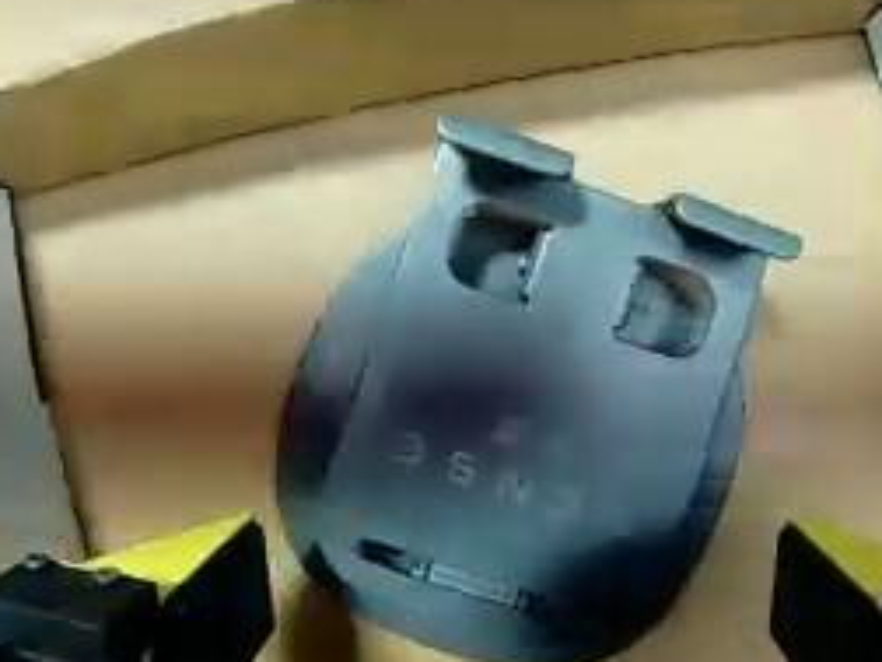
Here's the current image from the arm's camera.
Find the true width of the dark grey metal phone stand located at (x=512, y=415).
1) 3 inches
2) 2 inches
1
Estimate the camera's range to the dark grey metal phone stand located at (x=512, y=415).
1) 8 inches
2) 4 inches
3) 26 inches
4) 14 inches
2
